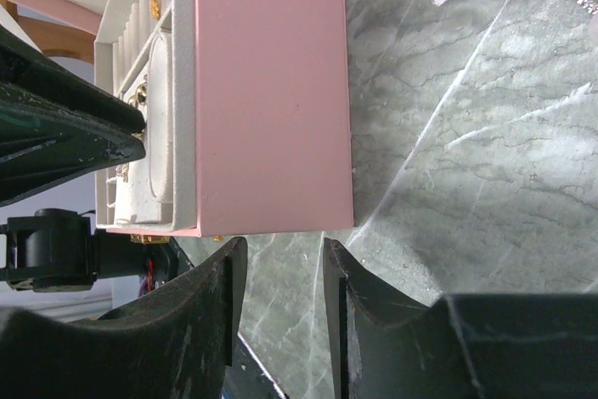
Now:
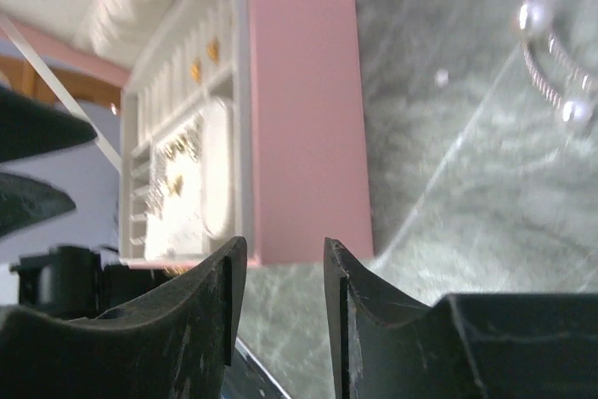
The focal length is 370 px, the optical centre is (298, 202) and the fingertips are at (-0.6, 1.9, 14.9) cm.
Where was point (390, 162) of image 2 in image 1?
[375, 110]
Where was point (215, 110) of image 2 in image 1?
[159, 48]
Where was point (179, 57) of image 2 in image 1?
out of view
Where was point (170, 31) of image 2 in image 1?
out of view
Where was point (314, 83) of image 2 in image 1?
[281, 10]
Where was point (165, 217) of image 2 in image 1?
[130, 179]
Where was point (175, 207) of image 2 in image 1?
[137, 168]
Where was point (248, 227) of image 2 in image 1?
[191, 189]
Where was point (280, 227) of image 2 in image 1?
[239, 193]
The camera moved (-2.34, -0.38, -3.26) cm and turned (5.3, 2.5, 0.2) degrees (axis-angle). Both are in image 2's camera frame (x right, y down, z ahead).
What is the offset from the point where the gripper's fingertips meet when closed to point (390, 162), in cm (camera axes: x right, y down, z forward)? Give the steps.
Same point in image 1: (375, 110)
Lens distortion: small
Without the rotation = (375, 110) rotated by (-5.3, -2.5, -0.2) degrees = (357, 146)
Parallax in x = 357 - 390 = -33 px
Pixels from centre = 357 - 298 = 59 px
Depth = (focal length · move right - pixels from centre · move ahead) / parallax = (370 · (-2.34) - 59 · (-3.26)) / (-33) = (-865.8 - (-192.34)) / (-33) = -673.46 / (-33) = 20.4 cm
Right of the camera = (x - centre x) · depth / focal length = (390 - 298) · 20.4 / 370 = 5.1 cm
Down from the camera = (y - centre y) · depth / focal length = (162 - 202) · 20.4 / 370 = -2.2 cm
From the fingertips = (right, down, depth) - fingertips = (5.1, -2.2, 20.4) - (-0.6, 1.9, 14.9) = (5.7, -4.1, 5.5) cm
Between the fingers? no
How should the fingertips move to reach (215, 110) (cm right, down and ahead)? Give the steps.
Same point in image 1: (159, 48)
Lens distortion: small
Without the rotation = (159, 48) rotated by (-5.3, -2.5, -0.2) degrees = (145, 85)
Parallax in x = 145 - 215 = -70 px
Pixels from centre = 145 - 298 = -153 px
Depth = (focal length · move right - pixels from centre · move ahead) / parallax = (370 · (-2.34) - (-153) · (-3.26)) / (-70) = (-865.8 - 498.78) / (-70) = -1364.58 / (-70) = 19.5 cm
Right of the camera = (x - centre x) · depth / focal length = (215 - 298) · 19.5 / 370 = -4.4 cm
Down from the camera = (y - centre y) · depth / focal length = (110 - 202) · 19.5 / 370 = -4.8 cm
From the fingertips = (right, down, depth) - fingertips = (-4.4, -4.8, 19.5) - (-0.6, 1.9, 14.9) = (-3.8, -6.7, 4.6) cm
Between the fingers? no
